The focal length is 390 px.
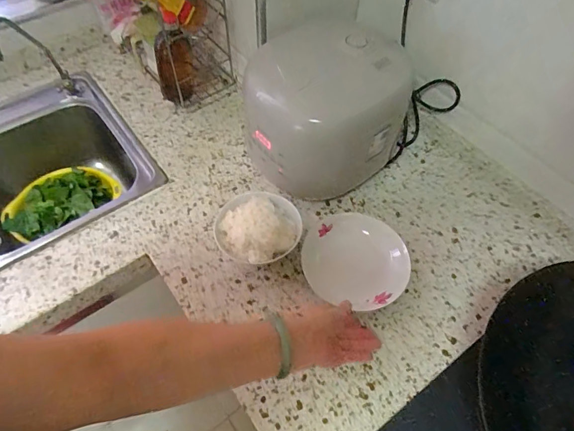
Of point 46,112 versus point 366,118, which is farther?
point 46,112

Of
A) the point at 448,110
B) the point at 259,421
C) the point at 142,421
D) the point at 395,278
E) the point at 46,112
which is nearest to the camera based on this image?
the point at 259,421

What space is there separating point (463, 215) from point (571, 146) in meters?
0.195

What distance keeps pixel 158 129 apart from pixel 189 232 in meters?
0.266

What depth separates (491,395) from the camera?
48.5 centimetres

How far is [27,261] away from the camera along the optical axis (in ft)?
2.111

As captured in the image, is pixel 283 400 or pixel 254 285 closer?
pixel 283 400

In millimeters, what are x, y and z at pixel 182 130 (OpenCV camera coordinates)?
(-216, -176, 809)

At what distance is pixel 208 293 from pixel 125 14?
2.149ft

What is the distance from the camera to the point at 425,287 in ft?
2.080

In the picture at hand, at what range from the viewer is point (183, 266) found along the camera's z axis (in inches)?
25.58

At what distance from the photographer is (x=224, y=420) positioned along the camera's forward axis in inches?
47.33

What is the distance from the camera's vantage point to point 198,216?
2.294 ft

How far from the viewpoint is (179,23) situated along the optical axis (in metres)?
0.731

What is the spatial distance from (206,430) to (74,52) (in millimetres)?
1095

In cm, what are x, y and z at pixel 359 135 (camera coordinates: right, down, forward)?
(11.6, -12.8, 62.7)

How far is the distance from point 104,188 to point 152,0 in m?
0.414

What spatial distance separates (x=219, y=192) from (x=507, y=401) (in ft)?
1.770

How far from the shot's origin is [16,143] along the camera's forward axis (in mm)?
856

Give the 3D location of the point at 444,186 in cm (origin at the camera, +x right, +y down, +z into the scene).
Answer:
(29.9, -5.4, 74.6)

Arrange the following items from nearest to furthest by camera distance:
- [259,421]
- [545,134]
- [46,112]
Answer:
1. [259,421]
2. [545,134]
3. [46,112]

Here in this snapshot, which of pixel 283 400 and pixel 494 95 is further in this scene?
pixel 494 95

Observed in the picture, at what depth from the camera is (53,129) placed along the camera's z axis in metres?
0.867
